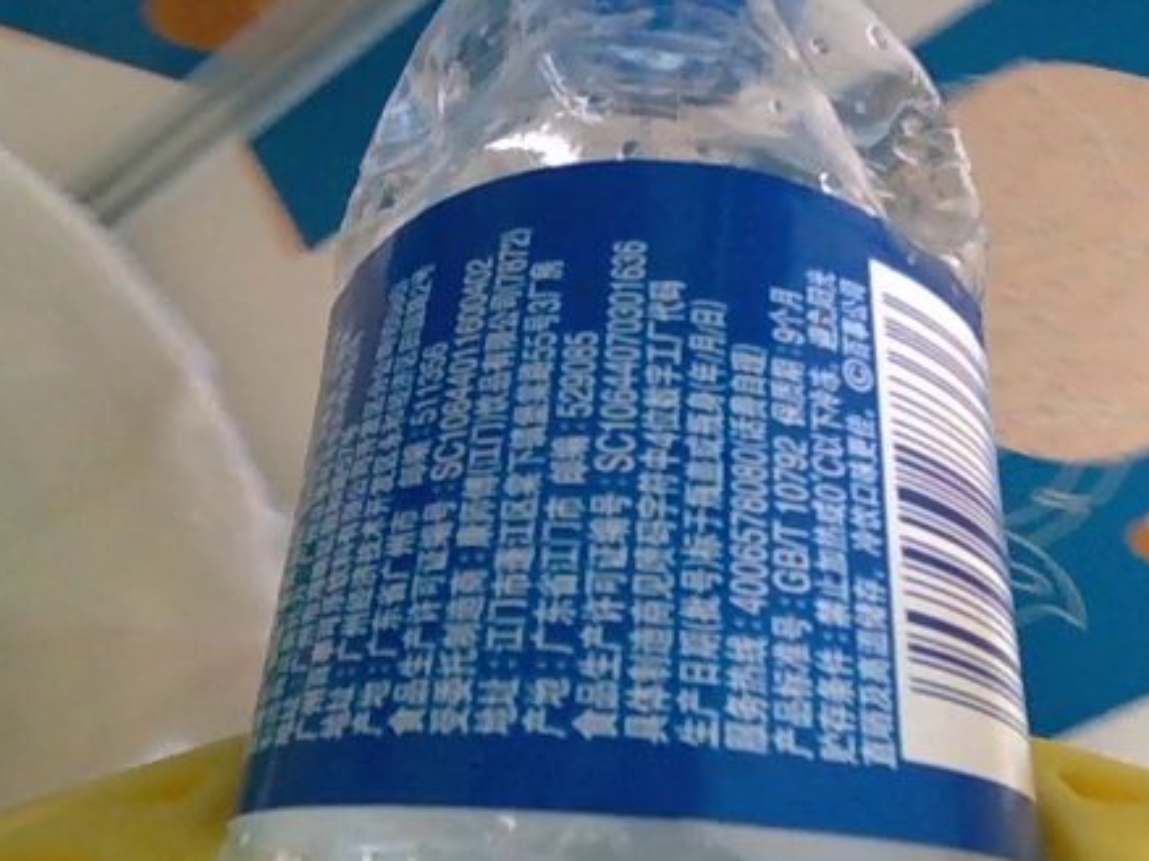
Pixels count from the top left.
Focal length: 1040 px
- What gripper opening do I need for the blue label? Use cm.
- approx. 5.4 cm
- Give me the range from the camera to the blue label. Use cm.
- approx. 6.2 cm
